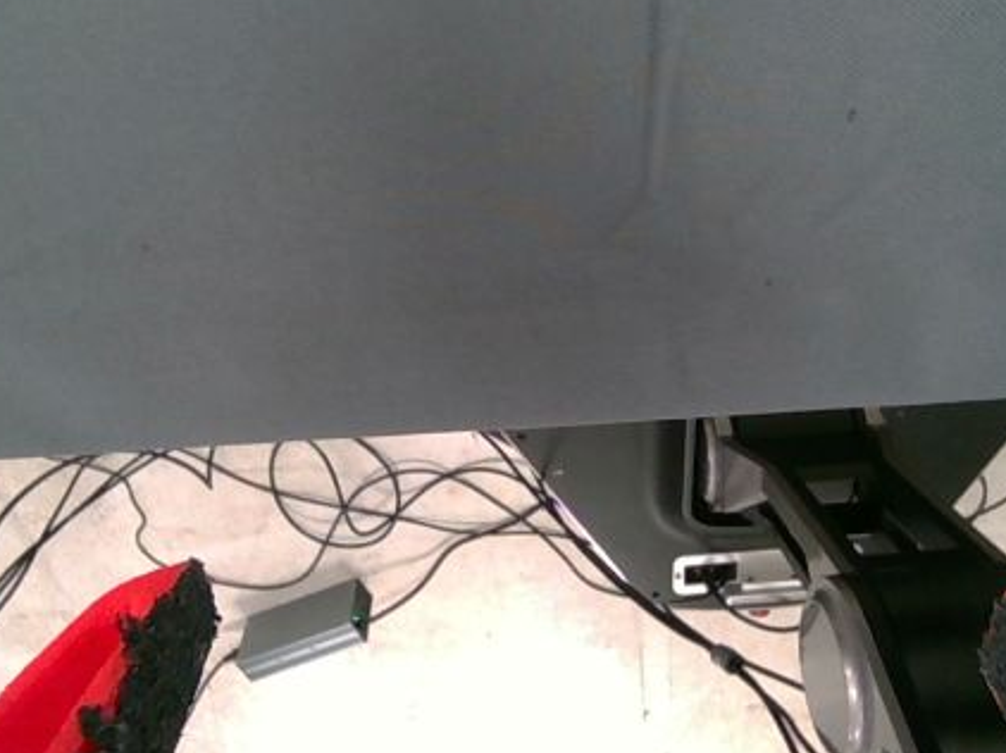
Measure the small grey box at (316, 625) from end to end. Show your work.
Actual size ~ 22.4 cm
Edge pixels: (236, 653), (371, 606)
Apparent size = sqrt((371 - 236)**2 + (653 - 606)**2) = 143 px
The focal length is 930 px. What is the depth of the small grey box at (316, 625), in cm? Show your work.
Depth = focal length * actual size / apparent size = 930 * 22.4 / 143 = 145.7 cm
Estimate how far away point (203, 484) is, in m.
1.336
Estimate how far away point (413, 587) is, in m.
1.445
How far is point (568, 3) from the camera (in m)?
0.202
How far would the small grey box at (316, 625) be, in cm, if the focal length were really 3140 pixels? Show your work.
Depth = focal length * actual size / apparent size = 3140 * 22.4 / 143 = 491.9 cm
